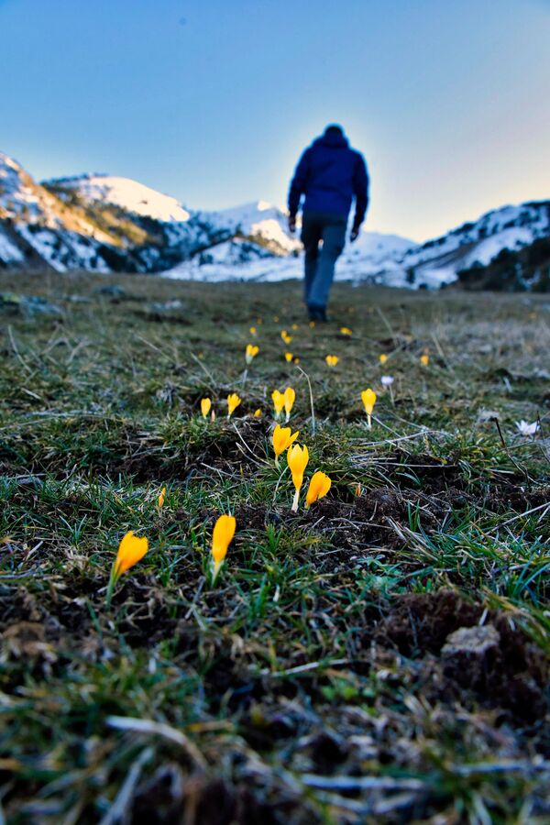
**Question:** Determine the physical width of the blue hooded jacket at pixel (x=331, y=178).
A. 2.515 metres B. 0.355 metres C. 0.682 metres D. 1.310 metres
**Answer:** C

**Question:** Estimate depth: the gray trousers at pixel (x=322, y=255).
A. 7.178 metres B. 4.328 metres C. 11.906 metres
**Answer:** B

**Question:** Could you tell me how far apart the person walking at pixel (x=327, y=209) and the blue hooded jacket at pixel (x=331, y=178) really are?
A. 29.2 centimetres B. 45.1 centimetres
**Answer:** A

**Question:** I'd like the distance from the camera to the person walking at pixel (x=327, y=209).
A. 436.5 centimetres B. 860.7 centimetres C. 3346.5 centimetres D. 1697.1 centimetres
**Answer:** A

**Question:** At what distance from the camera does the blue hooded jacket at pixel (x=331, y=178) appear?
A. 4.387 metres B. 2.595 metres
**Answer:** A

